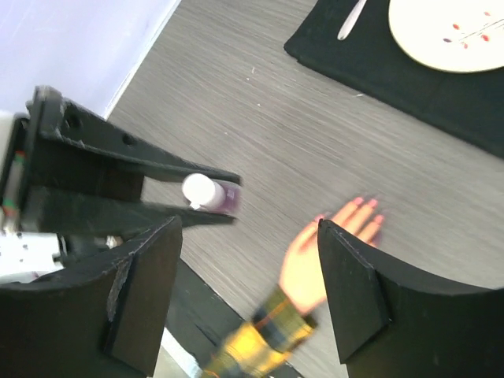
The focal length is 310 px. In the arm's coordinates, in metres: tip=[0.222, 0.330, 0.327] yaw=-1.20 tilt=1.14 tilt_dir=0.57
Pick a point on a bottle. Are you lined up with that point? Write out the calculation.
Bottle: at (214, 196)
Going straight down, the gripper lands at: (336, 249)
Offset right in the image: about -0.024 m
Offset up in the image: about 0.018 m
Image right, in the arm's axes = (cos(yaw), sin(yaw)) = (cos(-1.20), sin(-1.20)) = (0.362, -0.932)
Image up, in the arm's axes = (-sin(yaw), cos(yaw)) = (0.932, 0.362)
Move = offset right * image right + offset up * image up = -0.024 * (0.362, -0.932) + 0.018 * (0.932, 0.362) = (0.008, 0.029) m
Target = tip + move = (0.222, 0.330) + (0.008, 0.029) = (0.230, 0.359) m
Distance to move = sqrt(0.008^2 + 0.029^2) = 0.030 m
Lined up (within 0.02 m)? 0.030 >= 0.02, so no
